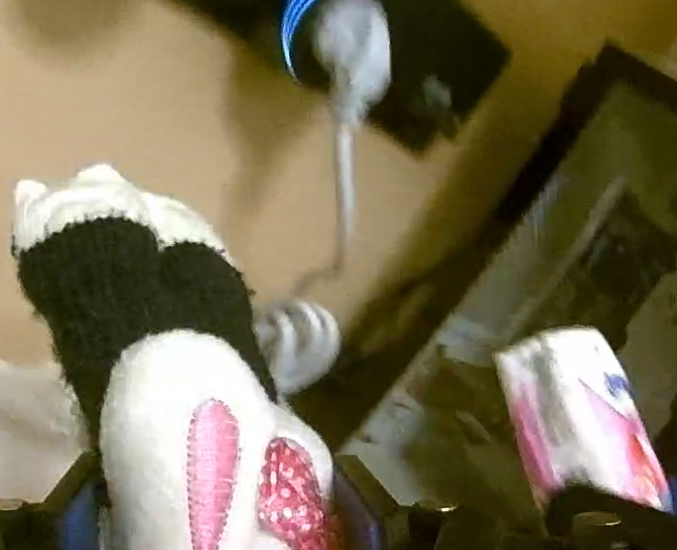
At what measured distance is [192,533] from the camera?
11.2cm

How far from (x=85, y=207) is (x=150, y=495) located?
7.4 centimetres

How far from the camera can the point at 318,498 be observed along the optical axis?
127mm

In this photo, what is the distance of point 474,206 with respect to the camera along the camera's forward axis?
0.536 metres

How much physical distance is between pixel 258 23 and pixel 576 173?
197 mm

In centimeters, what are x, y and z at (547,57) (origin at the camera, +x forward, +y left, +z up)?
(49.0, -14.8, 15.0)

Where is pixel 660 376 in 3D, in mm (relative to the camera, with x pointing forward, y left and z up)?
(358, -168, -50)

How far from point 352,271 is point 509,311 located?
0.113 m

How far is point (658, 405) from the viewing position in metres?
0.355

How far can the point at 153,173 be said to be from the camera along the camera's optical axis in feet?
1.217

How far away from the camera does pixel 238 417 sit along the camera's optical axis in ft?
0.428

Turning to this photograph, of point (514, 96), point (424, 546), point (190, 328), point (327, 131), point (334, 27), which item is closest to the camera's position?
point (424, 546)

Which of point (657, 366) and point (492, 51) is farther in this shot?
point (492, 51)

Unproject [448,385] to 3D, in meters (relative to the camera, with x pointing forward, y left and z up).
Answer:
(0.464, -0.070, -0.069)

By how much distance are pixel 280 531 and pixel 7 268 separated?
279 millimetres

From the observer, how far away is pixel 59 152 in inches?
13.01

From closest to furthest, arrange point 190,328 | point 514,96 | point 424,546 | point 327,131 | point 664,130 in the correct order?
point 424,546 → point 190,328 → point 664,130 → point 327,131 → point 514,96

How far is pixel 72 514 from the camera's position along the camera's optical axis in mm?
103

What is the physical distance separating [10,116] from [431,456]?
0.319m

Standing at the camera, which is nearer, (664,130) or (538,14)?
(664,130)

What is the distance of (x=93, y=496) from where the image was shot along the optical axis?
0.115 metres

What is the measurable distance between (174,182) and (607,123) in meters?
0.243

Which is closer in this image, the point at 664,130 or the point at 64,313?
the point at 64,313
